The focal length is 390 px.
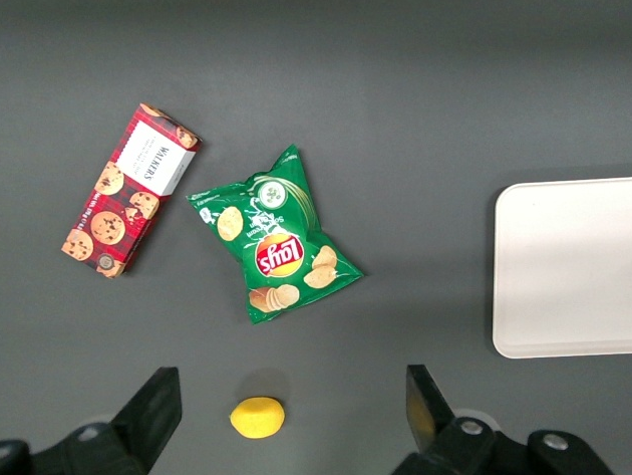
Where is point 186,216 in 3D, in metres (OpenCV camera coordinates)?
(-0.183, -0.030, 0.551)

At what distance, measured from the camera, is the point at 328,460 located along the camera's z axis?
61.0 cm

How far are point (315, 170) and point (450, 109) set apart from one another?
198 millimetres

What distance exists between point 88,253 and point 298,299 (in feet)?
0.937

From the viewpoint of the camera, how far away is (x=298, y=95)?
51.8 cm

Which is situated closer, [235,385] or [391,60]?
[391,60]

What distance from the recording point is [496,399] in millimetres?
591

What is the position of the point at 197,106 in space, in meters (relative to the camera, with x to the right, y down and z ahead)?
(-0.159, -0.174, 0.522)

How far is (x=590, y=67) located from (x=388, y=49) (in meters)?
0.268

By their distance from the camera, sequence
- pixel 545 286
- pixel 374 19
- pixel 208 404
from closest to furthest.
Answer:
pixel 374 19 < pixel 545 286 < pixel 208 404

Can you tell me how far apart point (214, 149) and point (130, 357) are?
13.17 inches

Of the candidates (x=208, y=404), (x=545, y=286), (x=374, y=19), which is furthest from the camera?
(x=208, y=404)

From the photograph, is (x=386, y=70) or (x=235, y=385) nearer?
(x=386, y=70)

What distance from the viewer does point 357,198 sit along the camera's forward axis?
21.29 inches

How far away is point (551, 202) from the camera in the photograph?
534 mm

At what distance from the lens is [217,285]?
0.568 metres

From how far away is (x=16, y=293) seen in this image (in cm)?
56.4

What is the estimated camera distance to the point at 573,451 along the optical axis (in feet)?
0.290

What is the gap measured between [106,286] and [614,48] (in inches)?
30.11

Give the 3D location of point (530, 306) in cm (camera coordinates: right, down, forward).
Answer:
(31.2, 10.1, 56.0)

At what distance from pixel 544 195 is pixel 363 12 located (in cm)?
34.4

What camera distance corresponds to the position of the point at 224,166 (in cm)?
53.4

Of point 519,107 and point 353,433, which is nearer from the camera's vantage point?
point 519,107
